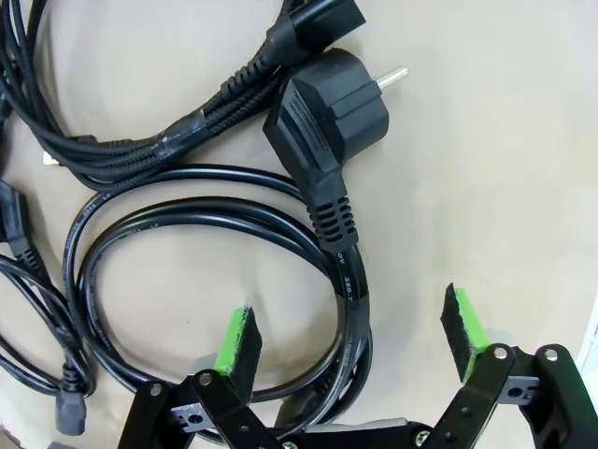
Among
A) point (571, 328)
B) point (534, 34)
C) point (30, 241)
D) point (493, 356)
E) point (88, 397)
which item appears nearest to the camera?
point (493, 356)

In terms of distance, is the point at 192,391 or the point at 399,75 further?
the point at 399,75

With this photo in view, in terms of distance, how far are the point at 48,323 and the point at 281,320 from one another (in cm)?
13.8

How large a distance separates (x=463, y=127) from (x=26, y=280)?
234 millimetres

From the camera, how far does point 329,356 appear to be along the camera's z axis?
14.9 centimetres

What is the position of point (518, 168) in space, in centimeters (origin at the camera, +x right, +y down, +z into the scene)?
(10.4, -2.9, 13.7)

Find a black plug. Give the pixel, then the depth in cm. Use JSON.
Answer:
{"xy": [327, 117], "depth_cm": 10.2}

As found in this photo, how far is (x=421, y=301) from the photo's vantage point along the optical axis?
0.530ft

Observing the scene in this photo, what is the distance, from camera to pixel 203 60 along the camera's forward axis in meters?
0.127

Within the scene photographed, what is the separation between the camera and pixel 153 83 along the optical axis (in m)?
0.131

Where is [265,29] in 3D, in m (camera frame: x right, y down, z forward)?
(-0.014, -0.082, 0.123)

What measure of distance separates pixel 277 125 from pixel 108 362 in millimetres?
164

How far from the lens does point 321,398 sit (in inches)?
5.99

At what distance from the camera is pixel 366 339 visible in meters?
0.145

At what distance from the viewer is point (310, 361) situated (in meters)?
0.176

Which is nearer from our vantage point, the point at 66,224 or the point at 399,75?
the point at 399,75

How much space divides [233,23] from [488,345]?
0.510 feet

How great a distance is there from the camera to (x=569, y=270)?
0.154 m
